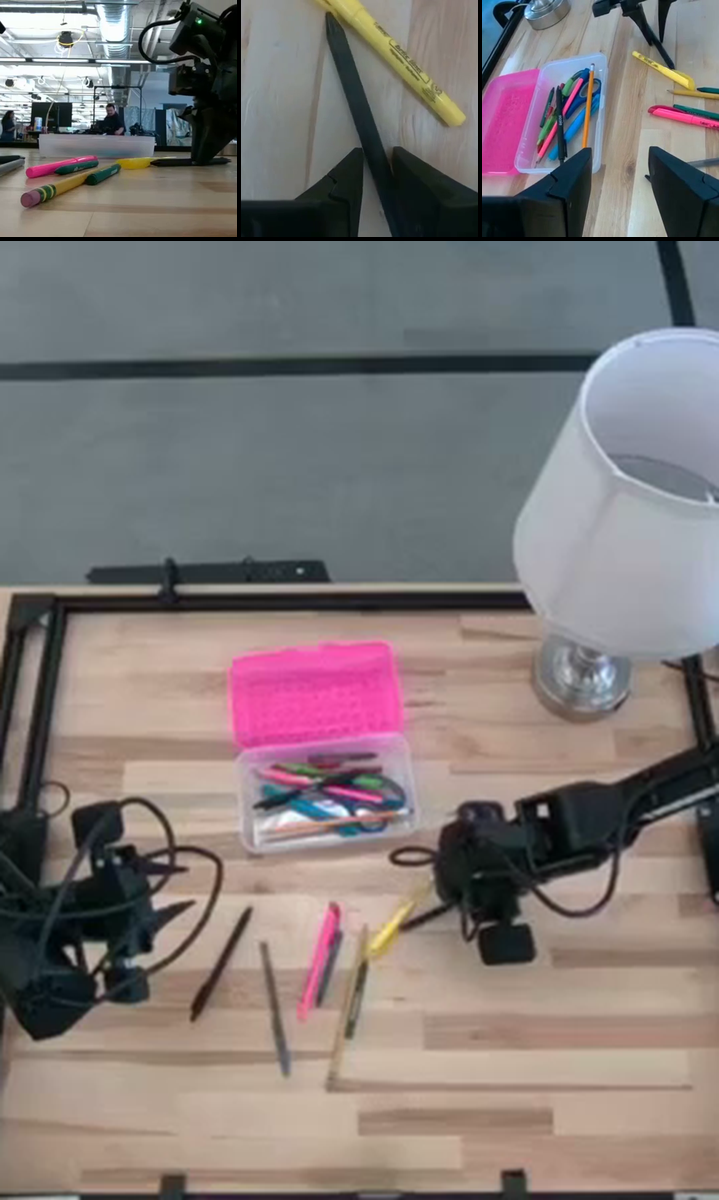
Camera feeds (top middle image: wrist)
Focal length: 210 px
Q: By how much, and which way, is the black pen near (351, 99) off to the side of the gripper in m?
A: 0.014 m left, roughly.
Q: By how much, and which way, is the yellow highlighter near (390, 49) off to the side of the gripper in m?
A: 0.005 m right, roughly.
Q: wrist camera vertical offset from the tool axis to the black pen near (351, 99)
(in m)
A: Roughly 0.028 m up.
